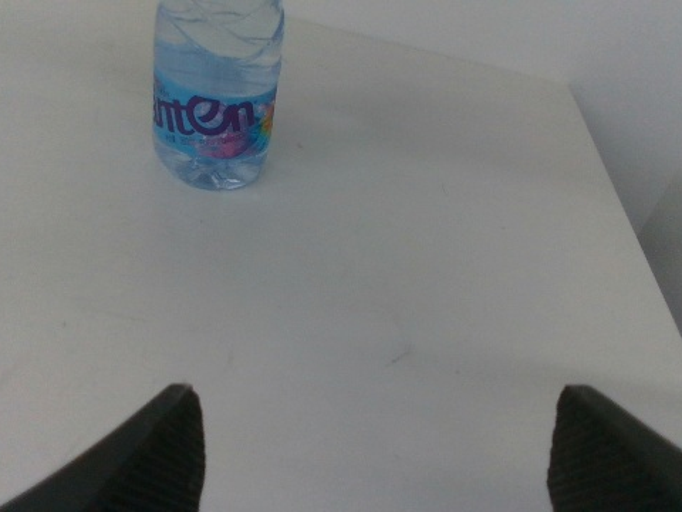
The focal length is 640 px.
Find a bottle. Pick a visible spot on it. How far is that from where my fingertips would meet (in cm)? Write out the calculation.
Where the fingertips would meet: pixel (384, 426), depth ≈ 11.9 cm
Bottle: pixel (219, 98), depth ≈ 33.7 cm
Ahead = object depth - fingertip depth = 33.7 - 11.9 = 21.8 cm
Right of the fingertips ≈ -7.4 cm
Down from the fingertips ≈ -11.3 cm
Total distance = sqrt(ahead^2 + right^2 + down^2) = sqrt(21.8^2 + (-7.4)^2 + (-11.3)^2) = 25.6 cm
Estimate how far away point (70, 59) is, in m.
0.442
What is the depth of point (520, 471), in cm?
27.5
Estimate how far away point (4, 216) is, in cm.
31.9
